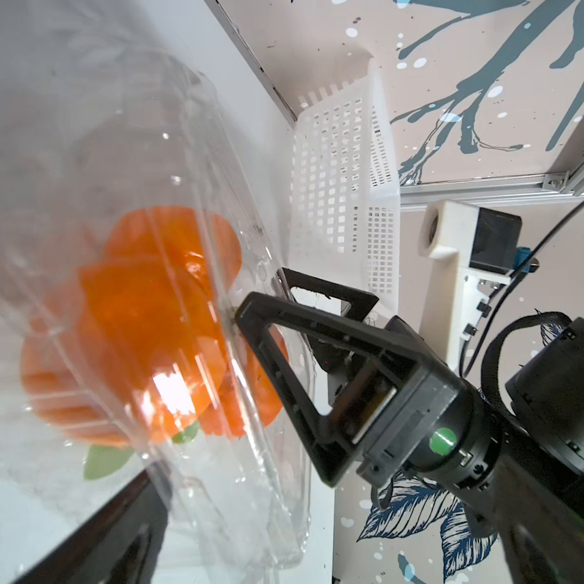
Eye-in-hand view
[request] sideways and vertical correction to aim the gripper at the white perforated basket near 346,179? Report lengths in m.
[reply] 0.018 right, 0.024 up
[request] How far forward must the end effector still travel before its fingertips come level with the white perforated basket near 346,179? Report lengths in m.
[reply] 0.303
